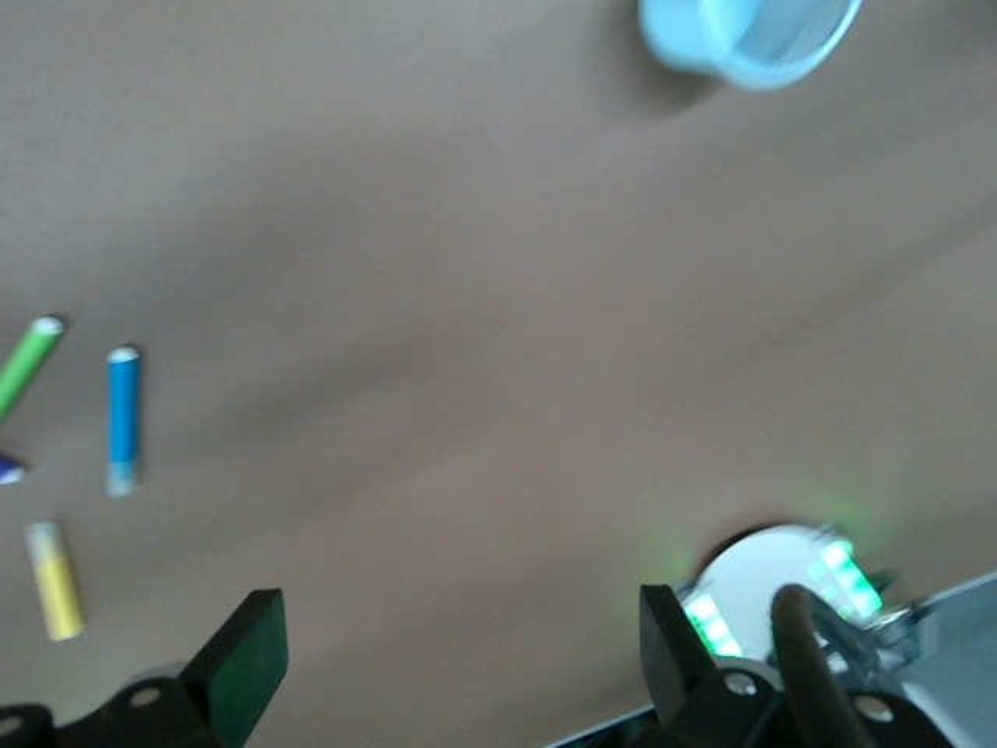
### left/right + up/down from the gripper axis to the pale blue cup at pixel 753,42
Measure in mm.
It's 172 millimetres right and 245 millimetres up.

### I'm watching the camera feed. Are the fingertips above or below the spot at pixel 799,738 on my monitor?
The fingertips appear above the spot at pixel 799,738 in the frame.

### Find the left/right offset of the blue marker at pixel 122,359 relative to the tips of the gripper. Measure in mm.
Maybe 265 millimetres left.

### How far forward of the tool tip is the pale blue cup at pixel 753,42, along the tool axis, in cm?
About 24 centimetres, forward only.

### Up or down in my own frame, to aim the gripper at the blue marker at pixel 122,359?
It's up in the gripper's frame.

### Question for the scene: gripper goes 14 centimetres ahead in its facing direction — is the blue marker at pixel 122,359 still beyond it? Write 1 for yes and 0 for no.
1

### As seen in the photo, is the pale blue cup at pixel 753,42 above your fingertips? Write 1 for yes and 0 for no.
1.

